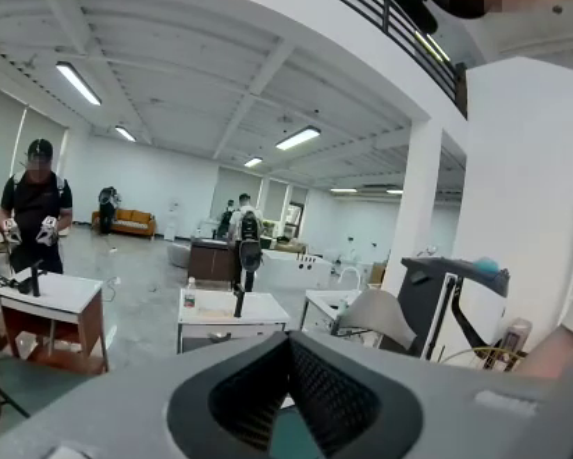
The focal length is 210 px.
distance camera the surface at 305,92 2.244 metres.
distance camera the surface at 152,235 5.348 metres.
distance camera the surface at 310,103 2.473 metres.
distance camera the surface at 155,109 3.124 metres.
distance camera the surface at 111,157 4.355 metres.
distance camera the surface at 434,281 1.142 metres.
